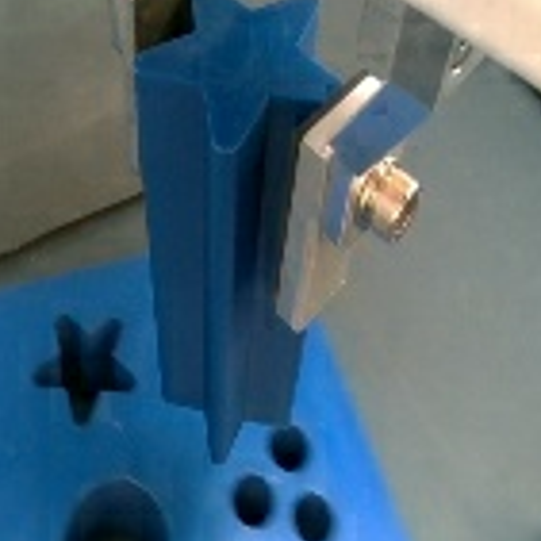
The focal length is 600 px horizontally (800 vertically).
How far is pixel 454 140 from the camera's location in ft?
1.595

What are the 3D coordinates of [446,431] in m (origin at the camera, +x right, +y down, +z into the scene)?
(0.100, 0.069, 0.353)

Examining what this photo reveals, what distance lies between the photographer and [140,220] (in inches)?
14.85

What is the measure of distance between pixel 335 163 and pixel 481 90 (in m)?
0.461

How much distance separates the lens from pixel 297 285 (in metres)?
0.121

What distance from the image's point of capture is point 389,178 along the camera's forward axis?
107 millimetres

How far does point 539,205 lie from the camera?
47.0cm

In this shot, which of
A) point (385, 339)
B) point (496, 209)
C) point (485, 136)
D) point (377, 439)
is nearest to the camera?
point (377, 439)

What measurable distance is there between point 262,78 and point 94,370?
19.7cm

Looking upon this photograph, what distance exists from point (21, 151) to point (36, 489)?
0.165 meters

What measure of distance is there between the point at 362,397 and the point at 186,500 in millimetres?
139

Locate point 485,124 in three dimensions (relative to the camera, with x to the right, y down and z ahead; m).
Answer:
(0.167, -0.085, 0.503)

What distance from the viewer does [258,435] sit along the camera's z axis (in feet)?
0.874

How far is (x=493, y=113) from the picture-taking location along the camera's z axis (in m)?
0.513

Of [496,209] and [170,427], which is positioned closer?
[170,427]

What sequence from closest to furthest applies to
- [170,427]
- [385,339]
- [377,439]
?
[170,427] < [377,439] < [385,339]

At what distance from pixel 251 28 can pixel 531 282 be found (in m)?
0.347

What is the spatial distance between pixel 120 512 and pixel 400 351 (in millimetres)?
191

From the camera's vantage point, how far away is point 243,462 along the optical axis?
0.258 metres

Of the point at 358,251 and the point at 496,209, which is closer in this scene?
the point at 358,251

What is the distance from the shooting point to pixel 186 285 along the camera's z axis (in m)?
0.145

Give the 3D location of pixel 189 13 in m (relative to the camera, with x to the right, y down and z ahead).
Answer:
(-0.019, -0.044, 0.140)
